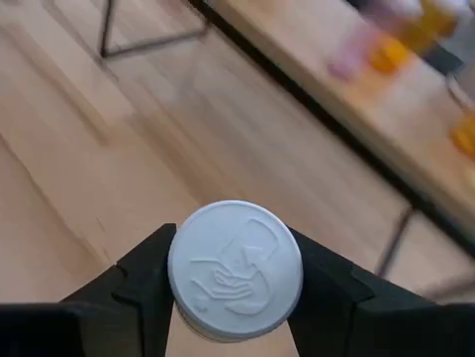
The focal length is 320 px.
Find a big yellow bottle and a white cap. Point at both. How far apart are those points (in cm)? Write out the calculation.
Big yellow bottle: pixel (412, 40), depth ≈ 26.0 cm
White cap: pixel (236, 271), depth ≈ 7.5 cm
Gap in the image plane ≈ 21.4 cm
Depth gap = 26.0 − 7.5 = 18.5 cm
Total distance = √(gap in the image plane² + depth gap²) = √(21.4² + 18.5²) = 28.3 cm
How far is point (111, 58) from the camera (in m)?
0.39
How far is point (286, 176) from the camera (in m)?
0.39
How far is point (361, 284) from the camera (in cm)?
6.5
